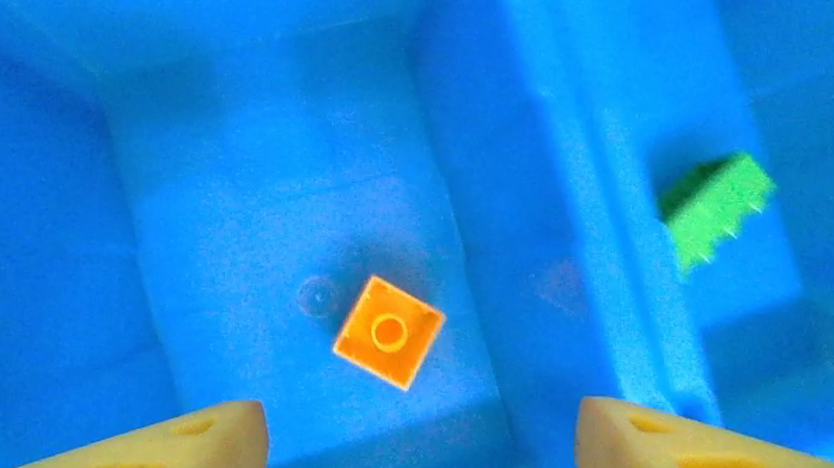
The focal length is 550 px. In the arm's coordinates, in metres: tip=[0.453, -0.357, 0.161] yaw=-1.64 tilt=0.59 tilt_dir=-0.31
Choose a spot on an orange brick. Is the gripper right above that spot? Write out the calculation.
Orange brick: pixel (387, 335)
Where the gripper would land: (370, 353)
Error right in the image ~ 0.007 m
Error up in the image ~ 0.008 m
Image right, in the arm's axes = (cos(yaw), sin(yaw)) = (cos(-1.64), sin(-1.64)) = (-0.069, -0.998)
Image up, in the arm's axes = (-sin(yaw), cos(yaw)) = (0.998, -0.069)
Move = error right * image right + error up * image up = 0.007 * (-0.069, -0.998) + 0.008 * (0.998, -0.069) = (0.008, -0.008) m
Goal = tip + move = (0.453, -0.357) + (0.008, -0.008) = (0.461, -0.365) m
Length of the move = sqrt(0.008**2 + (-0.008)**2) = 0.011 m
Lined up (within 0.02 m)? 0.011 < 0.02, so yes
